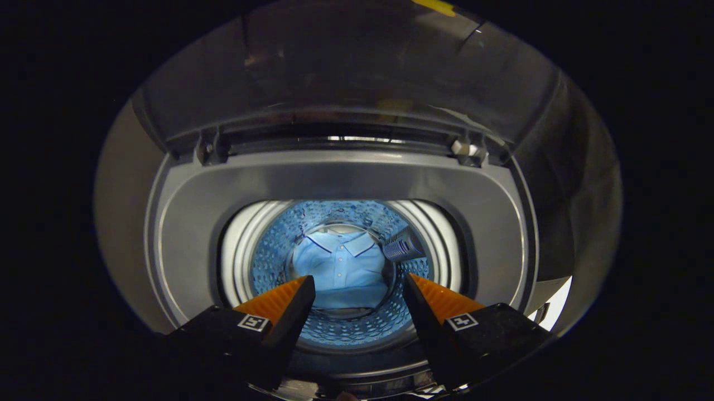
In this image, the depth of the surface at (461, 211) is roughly 189 millimetres.
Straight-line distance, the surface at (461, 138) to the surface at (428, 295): 154 millimetres.
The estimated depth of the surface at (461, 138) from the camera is 140 millimetres.
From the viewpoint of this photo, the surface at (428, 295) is 109 millimetres away.
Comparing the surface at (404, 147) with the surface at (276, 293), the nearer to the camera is the surface at (276, 293).
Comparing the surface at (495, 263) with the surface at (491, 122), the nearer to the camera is the surface at (491, 122).
